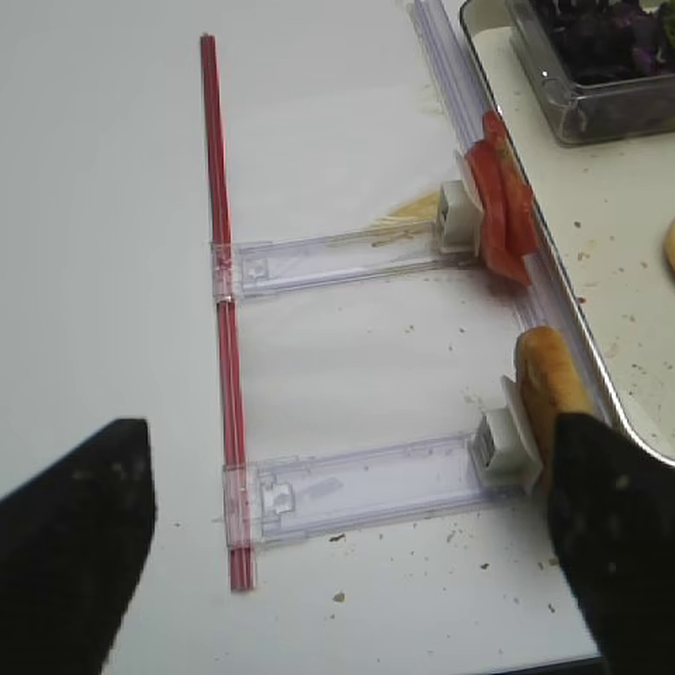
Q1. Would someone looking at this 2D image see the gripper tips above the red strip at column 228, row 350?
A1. No

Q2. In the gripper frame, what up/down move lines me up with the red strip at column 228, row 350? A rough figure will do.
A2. Down: 9 cm

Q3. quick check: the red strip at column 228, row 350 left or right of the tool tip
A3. Left

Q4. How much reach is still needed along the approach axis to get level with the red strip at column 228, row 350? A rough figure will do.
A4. 23 cm

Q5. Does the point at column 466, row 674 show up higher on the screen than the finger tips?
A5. No

